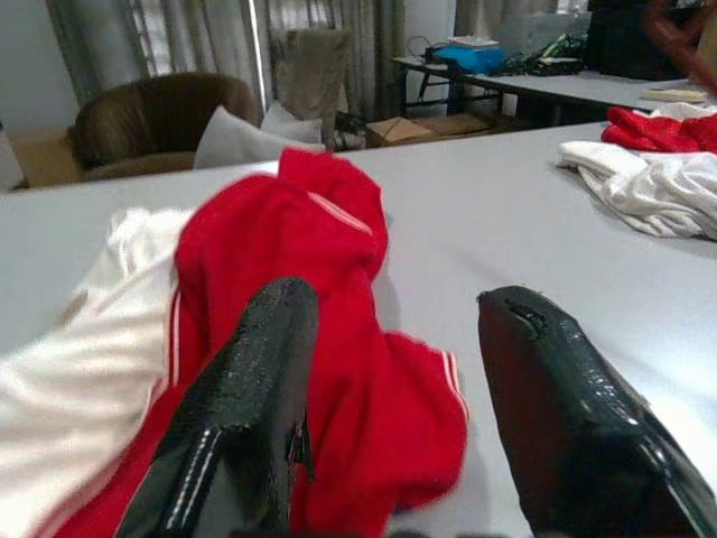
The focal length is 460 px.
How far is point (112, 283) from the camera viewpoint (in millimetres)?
298

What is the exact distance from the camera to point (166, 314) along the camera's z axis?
27.7 centimetres

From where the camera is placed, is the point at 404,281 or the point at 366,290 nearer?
the point at 366,290

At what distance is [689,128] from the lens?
69.6 cm

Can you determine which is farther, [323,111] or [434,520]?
[323,111]

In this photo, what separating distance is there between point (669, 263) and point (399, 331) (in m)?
0.26

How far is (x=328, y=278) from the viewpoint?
0.882ft

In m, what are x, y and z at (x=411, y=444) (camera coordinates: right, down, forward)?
(0.023, 0.076, 0.198)

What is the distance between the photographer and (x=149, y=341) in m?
0.27

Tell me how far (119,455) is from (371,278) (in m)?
0.21

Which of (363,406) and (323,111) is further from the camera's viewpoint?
(323,111)

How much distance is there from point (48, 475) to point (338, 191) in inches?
12.73

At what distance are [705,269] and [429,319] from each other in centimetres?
25.0

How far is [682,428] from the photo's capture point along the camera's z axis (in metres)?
0.24

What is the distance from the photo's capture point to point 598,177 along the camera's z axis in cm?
55.9

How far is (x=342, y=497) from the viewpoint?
0.17m

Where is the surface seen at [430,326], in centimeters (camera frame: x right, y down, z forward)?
(5.2, 4.0, 32.7)

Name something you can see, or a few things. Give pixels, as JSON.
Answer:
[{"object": "brown armchair", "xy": [158, 118]}, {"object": "pale cushion", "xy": [236, 139]}]
